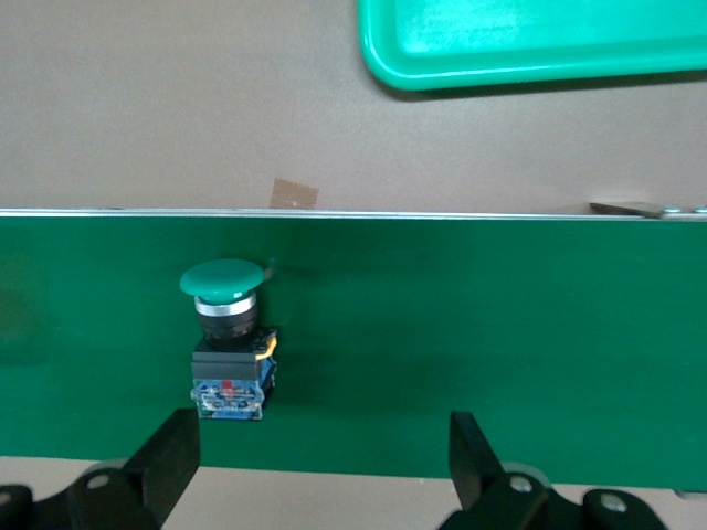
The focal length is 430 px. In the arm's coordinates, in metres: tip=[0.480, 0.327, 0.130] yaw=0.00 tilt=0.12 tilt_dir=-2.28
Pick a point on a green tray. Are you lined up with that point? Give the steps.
Green tray: pixel (421, 44)
Going straight down, the gripper lands at: (344, 354)
Offset right in the image ≈ 0.042 m
Offset up in the image ≈ 0.169 m
Image right, in the arm's axes = (cos(yaw), sin(yaw)) = (cos(0.00), sin(0.00)) = (1.000, 0.000)
Image up, in the arm's axes = (-sin(yaw), cos(yaw)) = (0.000, 1.000)
Move = offset right × image right + offset up × image up = 0.042 × (1.000, 0.000) + 0.169 × (0.000, 1.000) = (0.042, 0.169) m
Target = tip + move = (0.480, 0.327) + (0.042, 0.169) = (0.522, 0.496) m
Length of the move = √(0.042² + 0.169²) = 0.174 m
Lined up (within 0.02 m)? 0.174 ≥ 0.02, so no
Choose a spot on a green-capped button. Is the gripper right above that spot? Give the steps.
Green-capped button: pixel (219, 282)
Going straight down, the gripper lands at: (344, 354)
Offset right in the image ≈ -0.057 m
Offset up in the image ≈ 0.044 m
Image right, in the arm's axes = (cos(yaw), sin(yaw)) = (cos(0.00), sin(0.00)) = (1.000, 0.000)
Image up, in the arm's axes = (-sin(yaw), cos(yaw)) = (0.000, 1.000)
Move = offset right × image right + offset up × image up = -0.057 × (1.000, 0.000) + 0.044 × (0.000, 1.000) = (-0.057, 0.044) m
Target = tip + move = (0.480, 0.327) + (-0.057, 0.044) = (0.423, 0.371) m
Length of the move = √((-0.057)² + 0.044²) = 0.072 m
Lined up (within 0.02 m)? 0.072 ≥ 0.02, so no
